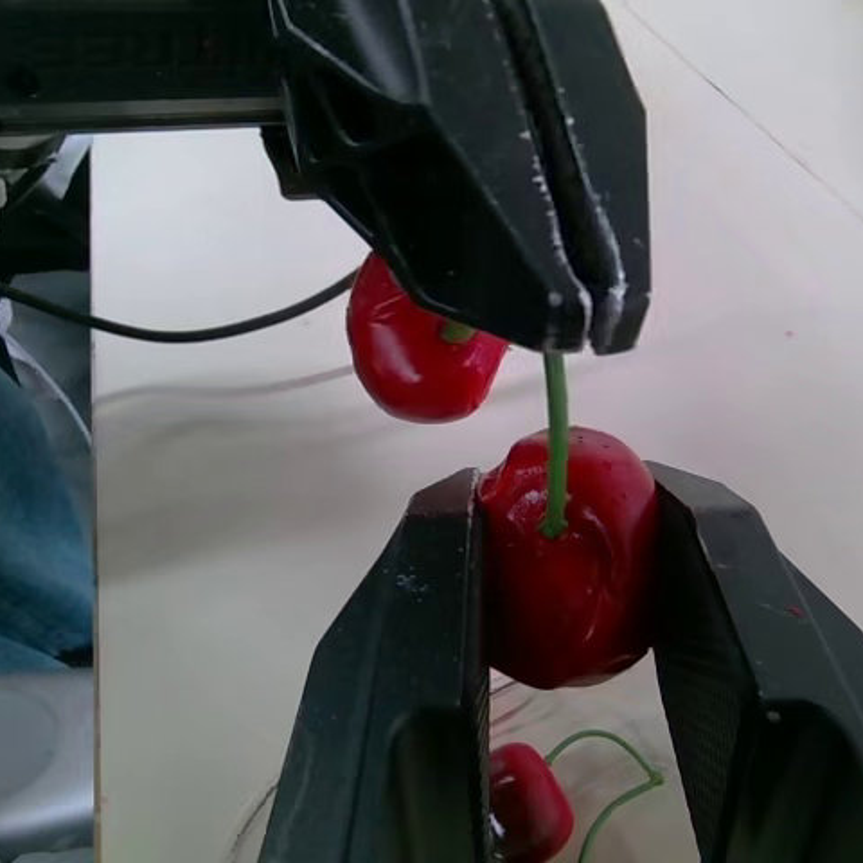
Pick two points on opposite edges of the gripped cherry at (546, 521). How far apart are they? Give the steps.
Physical size ≈ 1.9 cm
Edges: (483, 525), (656, 515)
Size in pixels = √((656 − 483)² + (525 − 515)²) = 173 px
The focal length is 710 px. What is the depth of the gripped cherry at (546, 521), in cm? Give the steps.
Distance = focal length × physical size / size in pixels = 710 × 1.9 / 173 = 7.8 cm
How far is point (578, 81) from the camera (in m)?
0.060
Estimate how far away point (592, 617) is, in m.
0.075
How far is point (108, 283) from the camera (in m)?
0.363
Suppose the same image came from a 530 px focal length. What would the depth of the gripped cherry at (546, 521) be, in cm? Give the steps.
Distance = focal length × physical size / size in pixels = 530 × 1.9 / 173 = 5.8 cm
